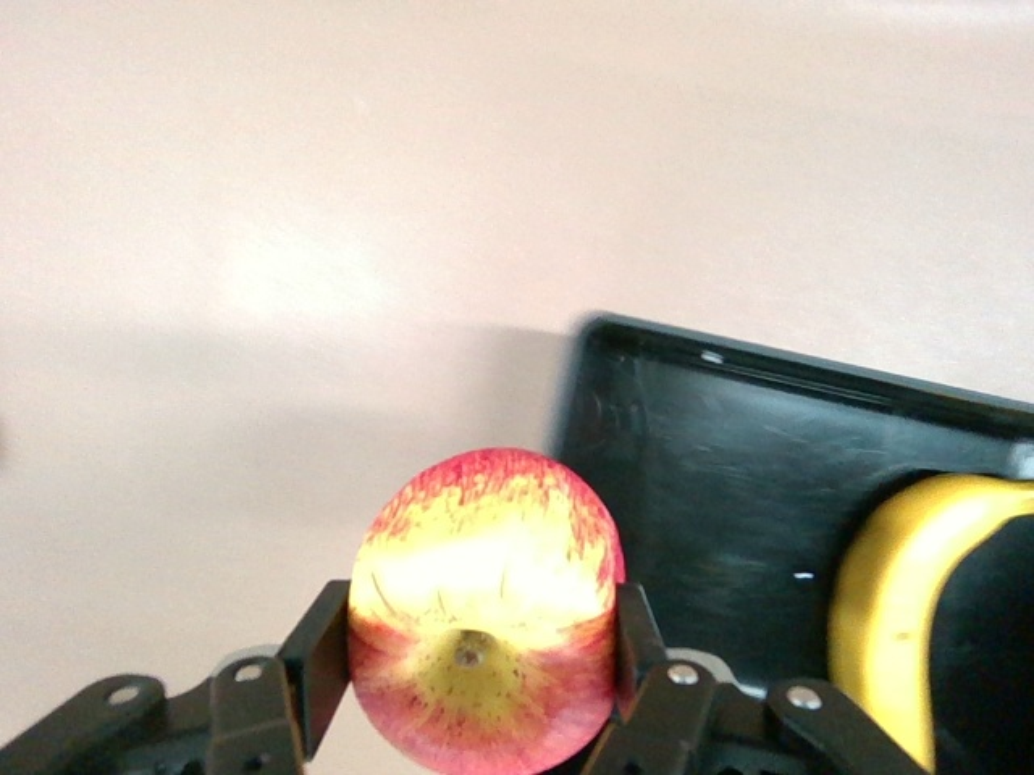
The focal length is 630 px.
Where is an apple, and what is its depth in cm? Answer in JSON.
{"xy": [490, 569], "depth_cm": 13.0}
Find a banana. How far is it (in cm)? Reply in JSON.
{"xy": [916, 536], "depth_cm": 31.4}
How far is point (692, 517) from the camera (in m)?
0.359
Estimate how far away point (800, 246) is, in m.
0.344
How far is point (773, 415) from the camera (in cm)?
35.1
